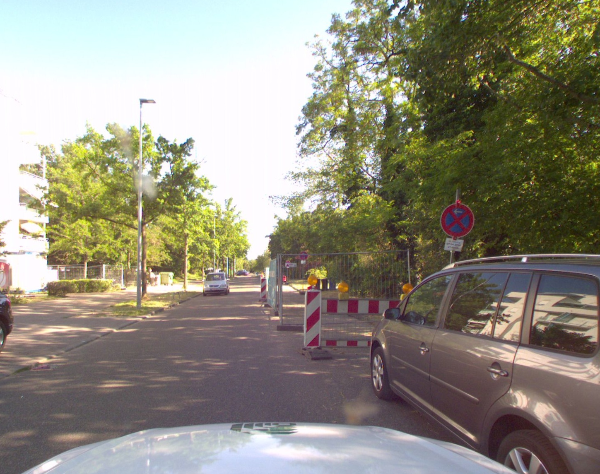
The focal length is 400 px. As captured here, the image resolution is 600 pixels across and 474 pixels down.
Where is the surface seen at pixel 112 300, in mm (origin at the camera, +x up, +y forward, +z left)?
(-3256, 19737, 9850)

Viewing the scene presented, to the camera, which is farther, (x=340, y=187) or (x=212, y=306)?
(x=340, y=187)

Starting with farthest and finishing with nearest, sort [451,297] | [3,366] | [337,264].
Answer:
[337,264], [3,366], [451,297]

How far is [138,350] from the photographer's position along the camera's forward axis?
756 centimetres

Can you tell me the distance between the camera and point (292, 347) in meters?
7.88

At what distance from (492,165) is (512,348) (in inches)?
259

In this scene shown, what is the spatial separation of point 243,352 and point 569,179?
6.67 metres

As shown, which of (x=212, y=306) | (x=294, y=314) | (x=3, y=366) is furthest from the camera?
(x=212, y=306)

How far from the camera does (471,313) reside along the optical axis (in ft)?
10.4

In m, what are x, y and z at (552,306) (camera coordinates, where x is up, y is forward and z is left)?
(-0.40, 2.42, -1.40)

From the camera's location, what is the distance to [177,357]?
6.93m

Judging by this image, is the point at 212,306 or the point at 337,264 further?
the point at 337,264

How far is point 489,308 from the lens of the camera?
9.55ft

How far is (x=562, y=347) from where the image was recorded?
2.26 metres

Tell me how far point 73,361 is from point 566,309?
730cm

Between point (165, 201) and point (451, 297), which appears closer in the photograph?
point (451, 297)

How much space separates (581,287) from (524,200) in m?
6.90

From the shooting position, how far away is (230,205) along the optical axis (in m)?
79.4

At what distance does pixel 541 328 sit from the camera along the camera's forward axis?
2453mm

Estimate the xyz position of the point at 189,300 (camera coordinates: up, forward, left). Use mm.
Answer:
(-3595, 22206, 6411)

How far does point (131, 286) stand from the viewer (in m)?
33.6

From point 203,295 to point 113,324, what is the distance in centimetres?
1642

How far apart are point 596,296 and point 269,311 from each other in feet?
44.8
